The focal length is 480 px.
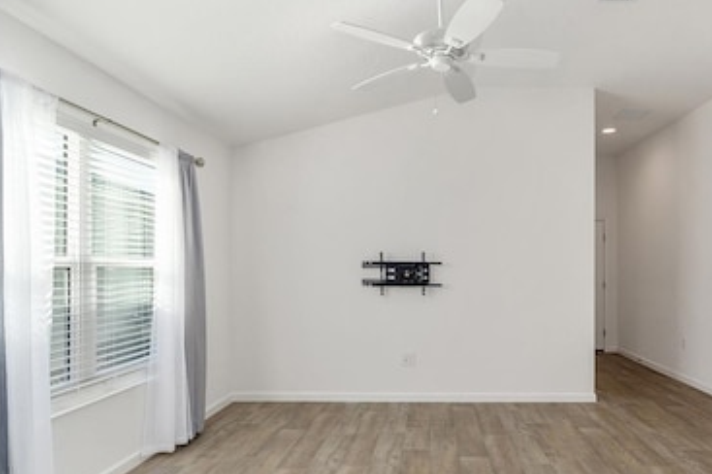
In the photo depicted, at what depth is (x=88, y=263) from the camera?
10.4ft

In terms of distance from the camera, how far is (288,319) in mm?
4914

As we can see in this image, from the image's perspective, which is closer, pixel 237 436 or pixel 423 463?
pixel 423 463

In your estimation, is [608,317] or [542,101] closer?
[542,101]

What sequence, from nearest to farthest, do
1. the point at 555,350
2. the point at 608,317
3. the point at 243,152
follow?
the point at 555,350
the point at 243,152
the point at 608,317

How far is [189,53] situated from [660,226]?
532cm

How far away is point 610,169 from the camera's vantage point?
6979mm

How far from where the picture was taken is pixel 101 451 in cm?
311

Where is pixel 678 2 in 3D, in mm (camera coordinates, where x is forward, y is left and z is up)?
(2883, -2057, 1481)

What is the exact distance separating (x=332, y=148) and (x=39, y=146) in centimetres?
265

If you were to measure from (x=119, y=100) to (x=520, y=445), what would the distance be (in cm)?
355

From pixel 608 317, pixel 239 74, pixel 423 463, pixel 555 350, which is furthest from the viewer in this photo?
pixel 608 317

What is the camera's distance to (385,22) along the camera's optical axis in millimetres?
3116

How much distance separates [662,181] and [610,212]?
5.22 ft

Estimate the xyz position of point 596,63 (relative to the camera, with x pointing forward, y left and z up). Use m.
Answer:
(3.85, -2.02, 1.43)

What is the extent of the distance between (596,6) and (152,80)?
2.92 meters

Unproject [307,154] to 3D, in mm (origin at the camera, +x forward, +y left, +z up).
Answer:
(4980, 412, 782)

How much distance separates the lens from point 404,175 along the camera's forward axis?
15.7 ft

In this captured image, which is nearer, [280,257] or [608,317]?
[280,257]

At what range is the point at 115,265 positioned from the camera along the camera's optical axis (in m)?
3.40

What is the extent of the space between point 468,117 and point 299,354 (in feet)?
9.32

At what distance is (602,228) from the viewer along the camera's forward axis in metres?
6.99

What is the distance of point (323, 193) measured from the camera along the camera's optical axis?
494 centimetres
